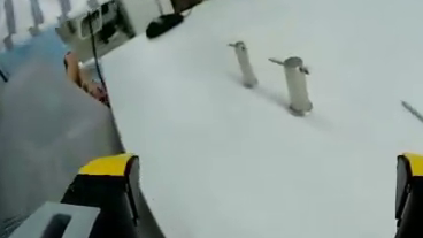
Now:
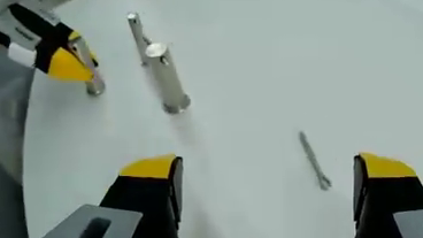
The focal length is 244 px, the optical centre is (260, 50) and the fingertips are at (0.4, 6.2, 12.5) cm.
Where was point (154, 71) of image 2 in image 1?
[288, 80]
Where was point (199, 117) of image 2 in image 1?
[324, 114]
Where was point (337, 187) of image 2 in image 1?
out of view
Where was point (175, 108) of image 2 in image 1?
[302, 112]
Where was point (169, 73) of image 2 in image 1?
[301, 80]
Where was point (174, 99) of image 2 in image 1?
[303, 103]
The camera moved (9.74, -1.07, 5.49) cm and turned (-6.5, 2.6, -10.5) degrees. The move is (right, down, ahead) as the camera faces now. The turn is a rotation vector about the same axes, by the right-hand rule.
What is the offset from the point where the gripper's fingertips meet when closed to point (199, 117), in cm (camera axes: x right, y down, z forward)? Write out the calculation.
In image 1: (324, 114)
Lens distortion: small
With the camera's turn undone = (324, 114) rotated by (6.5, -2.6, 10.5) degrees = (301, 94)
Disparity in x = 301 − 199 = 102 px
Pixels from centre = 301 − 260 = 41 px
Depth = (focal length × move right − pixels from centre × move ahead) ÷ disparity = (244 × 9.74 − 41 × 5.49) ÷ 102 = (2376.56 − 225.09) ÷ 102 = 2151.47 ÷ 102 = 21.1 cm
Right of the camera ≈ -5.6 cm
Down from the camera ≈ 6.1 cm
Offset = (right, down, depth) − fingertips = (-5.6, 6.1, 21.1) − (0.4, 6.2, 12.5) = (-6.0, -0.1, 8.6) cm
Between the fingers? no
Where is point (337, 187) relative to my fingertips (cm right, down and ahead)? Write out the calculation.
In image 1: out of view, so can't triangulate
Estimated depth ≈ 14.4 cm
Right of the camera ≈ 5.3 cm
Down from the camera ≈ 9.5 cm
Offset = (right, down, depth) − fingertips = (5.3, 9.5, 14.4) − (0.4, 6.2, 12.5) = (4.9, 3.3, 1.9) cm
Between the fingers? no
